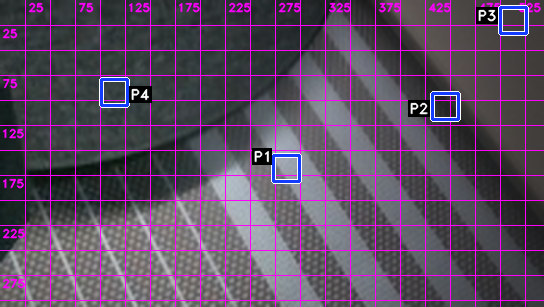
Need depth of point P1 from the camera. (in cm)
approximately 19.6 centimeters
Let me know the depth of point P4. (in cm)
approximately 18.5 centimeters
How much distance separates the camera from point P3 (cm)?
approximately 23.0 centimeters
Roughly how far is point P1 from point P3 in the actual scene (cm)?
approximately 11.3 centimeters
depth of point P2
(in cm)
approximately 21.4 centimeters
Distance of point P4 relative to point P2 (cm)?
approximately 11.7 centimeters
